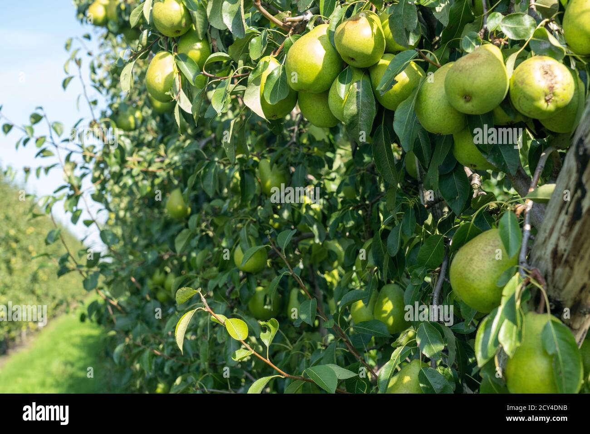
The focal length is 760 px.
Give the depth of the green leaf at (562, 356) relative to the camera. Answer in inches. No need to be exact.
approx. 29 in
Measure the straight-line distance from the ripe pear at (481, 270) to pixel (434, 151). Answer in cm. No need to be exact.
approx. 21 cm
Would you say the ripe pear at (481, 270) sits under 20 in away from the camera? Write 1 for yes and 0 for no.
0
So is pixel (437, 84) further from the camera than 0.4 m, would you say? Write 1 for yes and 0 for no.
1
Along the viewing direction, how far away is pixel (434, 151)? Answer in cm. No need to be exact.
approx. 100 cm
